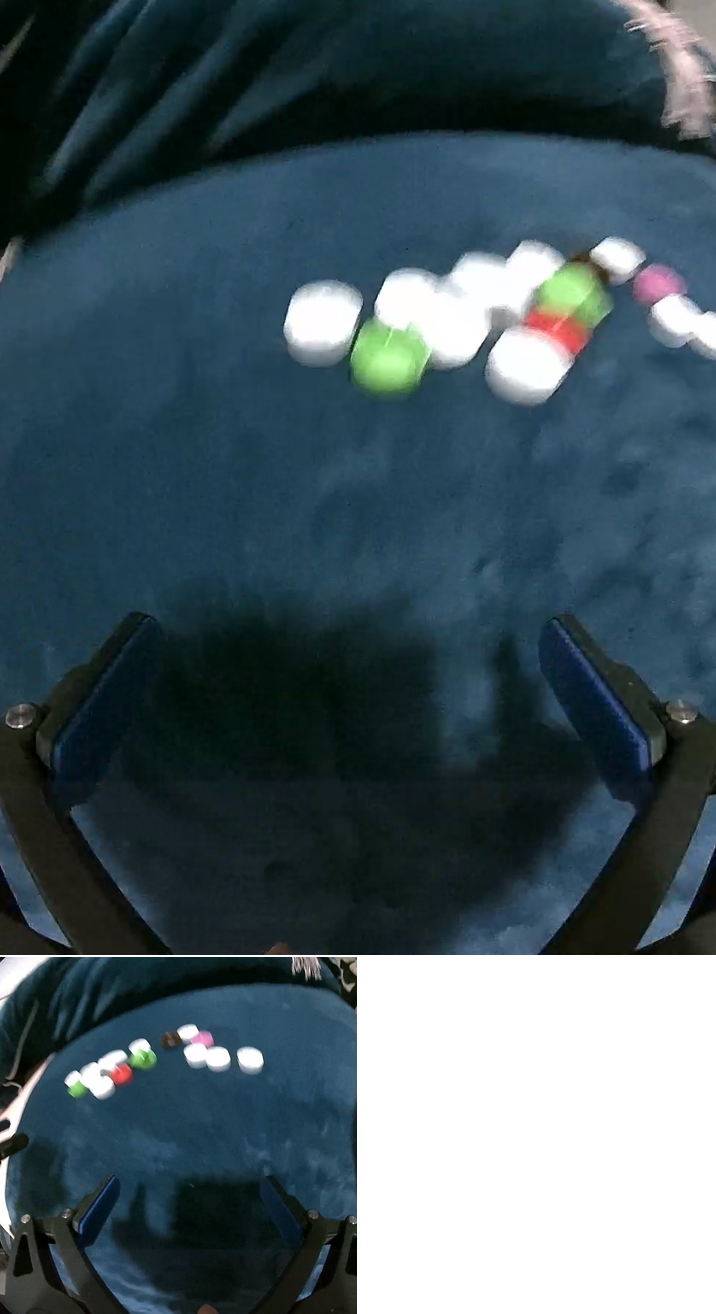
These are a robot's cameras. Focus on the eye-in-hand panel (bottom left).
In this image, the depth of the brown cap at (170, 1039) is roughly 0.220 m.
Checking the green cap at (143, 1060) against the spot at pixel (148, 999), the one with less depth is the green cap at (143, 1060).
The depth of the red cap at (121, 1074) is 0.206 m.
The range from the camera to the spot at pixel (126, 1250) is 0.123 m.
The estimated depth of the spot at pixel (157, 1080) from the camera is 0.197 m.
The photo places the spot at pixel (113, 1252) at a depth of 0.124 m.
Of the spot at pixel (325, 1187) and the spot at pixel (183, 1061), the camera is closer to the spot at pixel (325, 1187).
